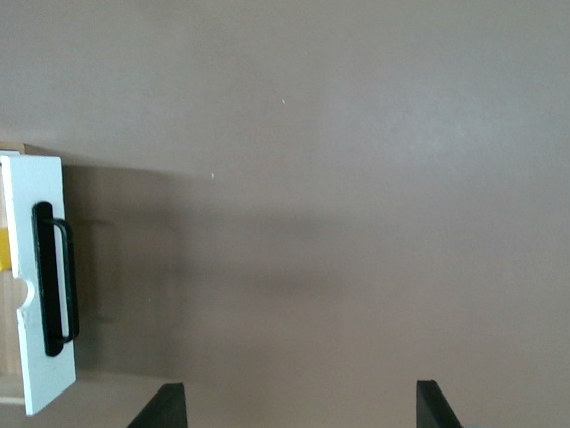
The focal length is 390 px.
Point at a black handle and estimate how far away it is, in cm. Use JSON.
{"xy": [46, 222], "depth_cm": 47.6}
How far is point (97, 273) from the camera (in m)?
0.658
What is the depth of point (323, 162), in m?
0.585
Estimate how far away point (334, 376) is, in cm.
65.3
